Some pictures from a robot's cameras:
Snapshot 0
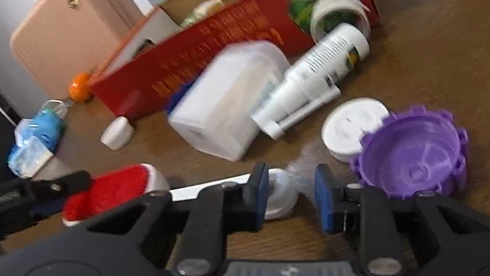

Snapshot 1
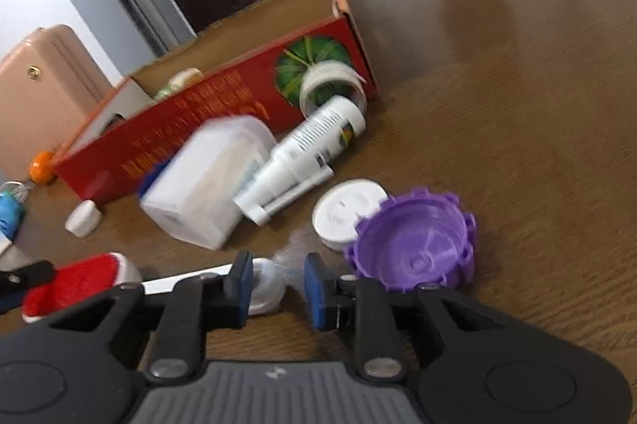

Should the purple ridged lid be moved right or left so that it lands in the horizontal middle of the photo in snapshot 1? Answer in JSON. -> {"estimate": "left"}
